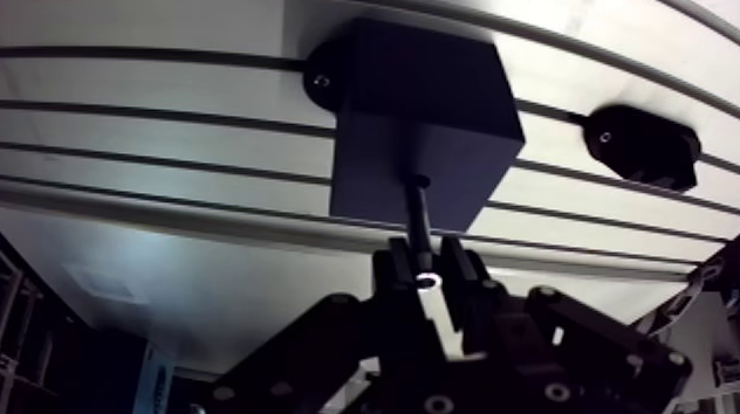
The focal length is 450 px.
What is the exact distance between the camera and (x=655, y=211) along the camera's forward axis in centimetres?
33.7

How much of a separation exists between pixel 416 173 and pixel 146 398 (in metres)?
0.655

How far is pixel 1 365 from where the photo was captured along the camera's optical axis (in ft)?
9.081

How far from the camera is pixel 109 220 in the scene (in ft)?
1.149

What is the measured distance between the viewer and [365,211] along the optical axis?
0.221 metres

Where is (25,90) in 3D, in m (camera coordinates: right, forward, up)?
(-0.237, 0.235, 0.082)

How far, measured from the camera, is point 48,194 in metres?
0.339

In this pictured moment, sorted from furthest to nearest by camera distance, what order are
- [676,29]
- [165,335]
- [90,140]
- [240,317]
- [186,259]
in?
[165,335]
[240,317]
[186,259]
[90,140]
[676,29]

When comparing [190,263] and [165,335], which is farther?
[165,335]

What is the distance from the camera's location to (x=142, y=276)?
44.0 cm

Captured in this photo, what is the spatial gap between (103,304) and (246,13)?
0.495 m

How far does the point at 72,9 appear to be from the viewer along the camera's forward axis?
0.191 metres

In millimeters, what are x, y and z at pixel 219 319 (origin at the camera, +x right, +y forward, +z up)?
(-188, 530, -142)

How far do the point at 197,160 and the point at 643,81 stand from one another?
0.981 feet

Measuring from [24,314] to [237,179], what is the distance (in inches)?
168.95

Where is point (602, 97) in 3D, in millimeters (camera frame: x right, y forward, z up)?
(142, 241, 66)

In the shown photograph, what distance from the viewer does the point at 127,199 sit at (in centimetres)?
34.3

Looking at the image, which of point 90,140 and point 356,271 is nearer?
point 90,140

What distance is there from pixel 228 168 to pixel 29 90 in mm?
161

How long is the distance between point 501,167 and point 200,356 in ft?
2.162

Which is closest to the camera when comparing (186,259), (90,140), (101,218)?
(90,140)

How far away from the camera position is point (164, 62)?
0.228 metres

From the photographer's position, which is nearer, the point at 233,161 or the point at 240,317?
the point at 233,161
